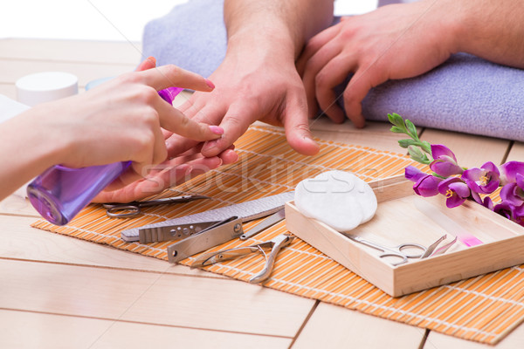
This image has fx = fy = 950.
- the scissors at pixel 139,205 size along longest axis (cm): 9.6
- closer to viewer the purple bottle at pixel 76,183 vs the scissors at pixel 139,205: purple bottle
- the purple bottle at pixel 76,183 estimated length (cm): 15.0
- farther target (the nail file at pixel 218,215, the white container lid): white container lid
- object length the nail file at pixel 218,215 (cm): 15.8
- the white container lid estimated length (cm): 6.9
